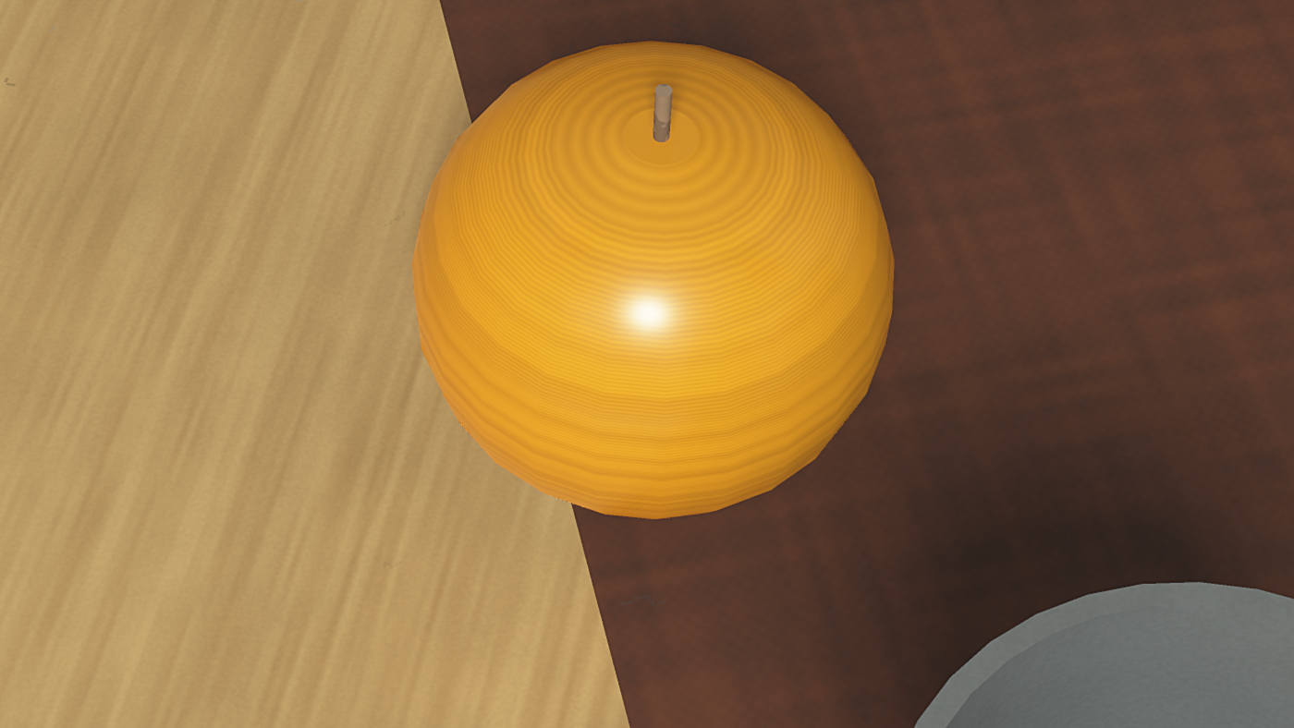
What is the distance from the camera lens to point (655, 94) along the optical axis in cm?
33.5

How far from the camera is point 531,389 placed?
1.124ft

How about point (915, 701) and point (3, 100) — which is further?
point (3, 100)

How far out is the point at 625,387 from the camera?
0.338 m

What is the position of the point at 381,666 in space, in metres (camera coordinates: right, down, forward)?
(-0.043, 0.049, 0.371)

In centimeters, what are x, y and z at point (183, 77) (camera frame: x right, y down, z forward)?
(-8.9, -5.5, 44.2)

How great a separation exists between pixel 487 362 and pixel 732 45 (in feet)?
0.422

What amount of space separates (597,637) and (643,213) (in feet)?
0.255

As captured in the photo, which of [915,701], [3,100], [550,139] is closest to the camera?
[550,139]

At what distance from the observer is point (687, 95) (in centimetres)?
34.9

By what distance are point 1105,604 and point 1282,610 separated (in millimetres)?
21

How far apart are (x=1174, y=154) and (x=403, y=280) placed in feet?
0.487

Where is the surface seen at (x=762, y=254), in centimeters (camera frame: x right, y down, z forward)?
(1.7, -1.6, 33.8)

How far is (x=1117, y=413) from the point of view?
403mm

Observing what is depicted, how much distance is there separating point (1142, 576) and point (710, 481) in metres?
0.082

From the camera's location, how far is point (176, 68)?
443 mm

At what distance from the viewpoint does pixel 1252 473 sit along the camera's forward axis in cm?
39.7

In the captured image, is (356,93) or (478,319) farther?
(356,93)

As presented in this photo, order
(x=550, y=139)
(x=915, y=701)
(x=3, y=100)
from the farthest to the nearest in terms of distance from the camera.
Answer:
(x=3, y=100)
(x=915, y=701)
(x=550, y=139)

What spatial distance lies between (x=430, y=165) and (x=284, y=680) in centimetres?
10.9

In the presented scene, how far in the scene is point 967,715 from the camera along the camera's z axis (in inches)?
10.41

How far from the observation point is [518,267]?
0.340 metres
